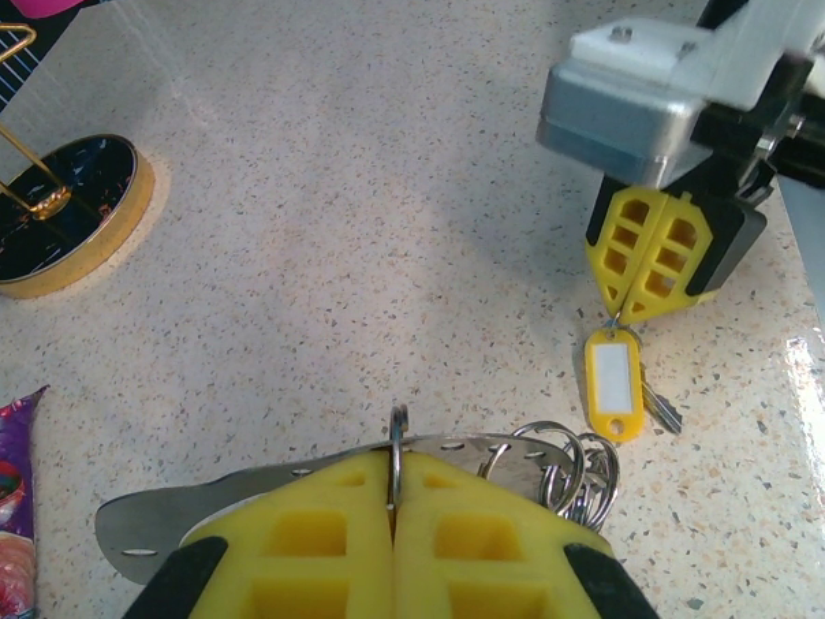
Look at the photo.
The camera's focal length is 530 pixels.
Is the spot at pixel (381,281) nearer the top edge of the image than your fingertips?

yes

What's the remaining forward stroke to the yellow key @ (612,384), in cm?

11.9 centimeters

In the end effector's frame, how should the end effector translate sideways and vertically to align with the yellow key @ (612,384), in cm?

right by 9.3 centimeters, down by 6.7 centimeters

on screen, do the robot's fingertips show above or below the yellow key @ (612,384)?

below

